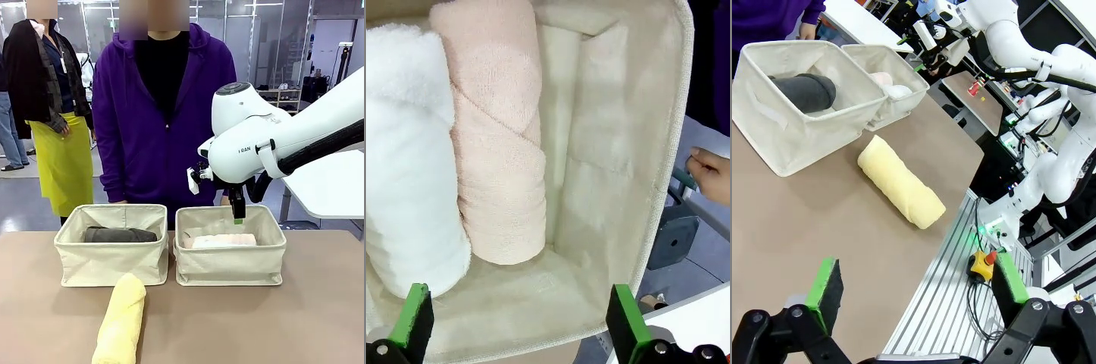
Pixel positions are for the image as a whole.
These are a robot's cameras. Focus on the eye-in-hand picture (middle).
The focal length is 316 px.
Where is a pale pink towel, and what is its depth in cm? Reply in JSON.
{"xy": [495, 148], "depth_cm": 21.0}
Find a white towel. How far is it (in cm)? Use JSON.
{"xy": [396, 192], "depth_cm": 18.1}
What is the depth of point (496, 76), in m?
0.182
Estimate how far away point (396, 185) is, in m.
0.179
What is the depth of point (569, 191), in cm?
32.0
